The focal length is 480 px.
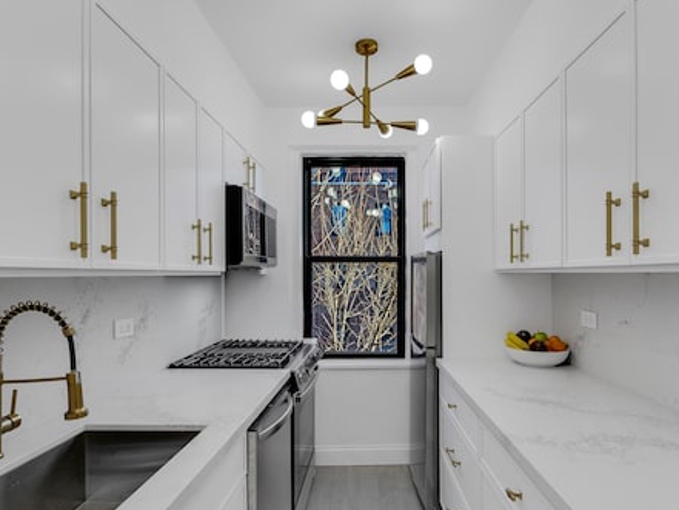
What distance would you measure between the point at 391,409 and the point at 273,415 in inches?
74.5

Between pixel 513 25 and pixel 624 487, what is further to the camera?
pixel 513 25

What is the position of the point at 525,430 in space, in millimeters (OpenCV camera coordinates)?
(578, 543, 1424)

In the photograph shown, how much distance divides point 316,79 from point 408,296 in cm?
170

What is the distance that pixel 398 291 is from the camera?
3865 millimetres

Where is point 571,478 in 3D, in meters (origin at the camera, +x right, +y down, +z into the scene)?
(0.55, 0.53, 1.07)

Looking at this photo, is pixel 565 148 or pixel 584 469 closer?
pixel 584 469

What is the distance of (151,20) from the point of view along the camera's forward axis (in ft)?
6.32

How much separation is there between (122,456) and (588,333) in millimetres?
2047

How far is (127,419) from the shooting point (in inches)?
62.4

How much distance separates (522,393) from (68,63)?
1871 millimetres

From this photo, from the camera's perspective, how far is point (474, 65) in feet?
10.1

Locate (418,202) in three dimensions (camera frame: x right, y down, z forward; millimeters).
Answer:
(627, -409, 3759)

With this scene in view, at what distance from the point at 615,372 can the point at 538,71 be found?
1.43 meters

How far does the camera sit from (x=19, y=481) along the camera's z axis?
126cm

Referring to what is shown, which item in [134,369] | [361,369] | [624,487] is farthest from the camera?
[361,369]

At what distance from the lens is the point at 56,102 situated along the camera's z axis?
1231 millimetres

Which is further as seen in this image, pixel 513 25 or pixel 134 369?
pixel 513 25

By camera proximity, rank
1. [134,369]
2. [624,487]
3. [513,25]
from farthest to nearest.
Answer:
[513,25] > [134,369] > [624,487]

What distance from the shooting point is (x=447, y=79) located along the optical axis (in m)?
3.29

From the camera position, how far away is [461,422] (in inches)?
84.3

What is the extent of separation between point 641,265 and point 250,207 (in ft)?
6.49

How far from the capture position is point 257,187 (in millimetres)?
3420
